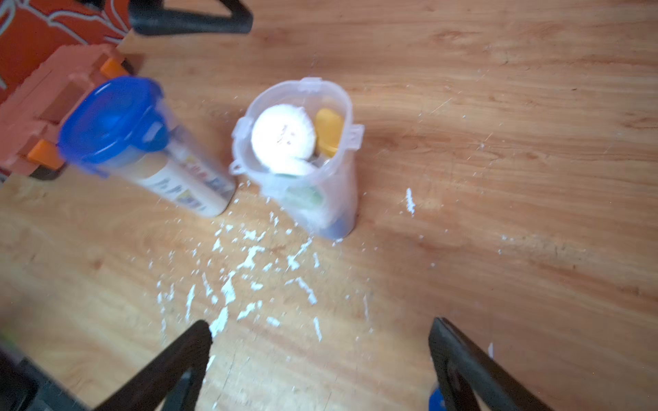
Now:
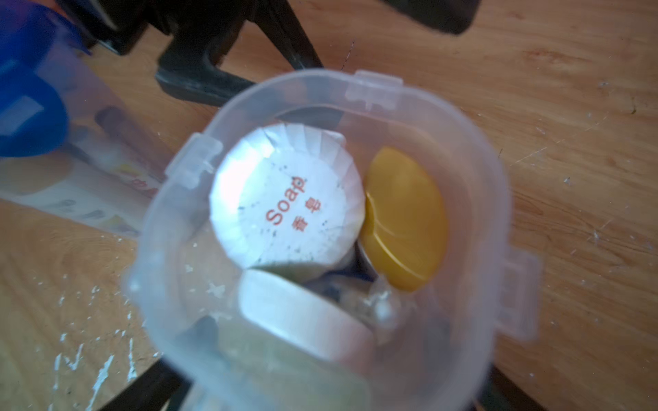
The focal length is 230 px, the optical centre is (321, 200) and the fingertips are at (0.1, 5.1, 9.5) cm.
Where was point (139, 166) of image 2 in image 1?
[196, 157]
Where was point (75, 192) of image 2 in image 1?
[170, 174]
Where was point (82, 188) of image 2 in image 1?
[172, 172]
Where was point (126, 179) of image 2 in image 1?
[190, 167]
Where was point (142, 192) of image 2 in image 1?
[197, 176]
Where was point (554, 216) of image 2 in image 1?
[457, 140]
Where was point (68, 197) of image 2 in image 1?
[166, 176]
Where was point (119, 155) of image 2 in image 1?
[186, 152]
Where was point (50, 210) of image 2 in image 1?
[154, 189]
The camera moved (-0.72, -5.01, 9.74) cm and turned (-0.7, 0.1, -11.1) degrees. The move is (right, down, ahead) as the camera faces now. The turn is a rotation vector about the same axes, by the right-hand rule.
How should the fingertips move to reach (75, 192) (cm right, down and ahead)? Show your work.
Match in image 1: (170, 174)
Lens distortion: small
Without the rotation = (170, 174) rotated by (0.7, -0.1, 11.1) degrees = (177, 142)
Shift in x = 177 − 75 = 102 px
Pixels from centre = 177 − 321 = -144 px
Depth = (focal length × move right − pixels from centre × move ahead) / shift = (230 × (-0.72) − (-144) × 9.74) / 102 = (-165.6 − (-1402.56)) / 102 = 1236.96 / 102 = 12.1 cm
Right of the camera = (x − centre x) × depth / focal length = (75 − 321) × 12.1 / 230 = -12.9 cm
Down from the camera = (y − centre y) × depth / focal length = (192 − 200) × 12.1 / 230 = -0.4 cm
From the fingertips = (right, down, depth) − fingertips = (-12.9, -0.4, 12.1) − (0.1, 5.1, 9.5) = (-13.0, -5.5, 2.6) cm
Between the fingers? no
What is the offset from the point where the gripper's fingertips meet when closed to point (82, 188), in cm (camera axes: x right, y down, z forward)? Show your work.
Match in image 1: (172, 172)
Lens distortion: small
Without the rotation = (172, 172) rotated by (0.7, -0.1, 11.1) degrees = (180, 141)
Shift in x = 180 − 82 = 98 px
Pixels from centre = 180 − 321 = -141 px
Depth = (focal length × move right − pixels from centre × move ahead) / shift = (230 × (-0.72) − (-141) × 9.74) / 98 = (-165.6 − (-1373.34)) / 98 = 1207.74 / 98 = 12.3 cm
Right of the camera = (x − centre x) × depth / focal length = (82 − 321) × 12.3 / 230 = -12.8 cm
Down from the camera = (y − centre y) × depth / focal length = (188 − 200) × 12.3 / 230 = -0.6 cm
From the fingertips = (right, down, depth) − fingertips = (-12.8, -0.6, 12.3) − (0.1, 5.1, 9.5) = (-12.9, -5.7, 2.8) cm
Between the fingers? no
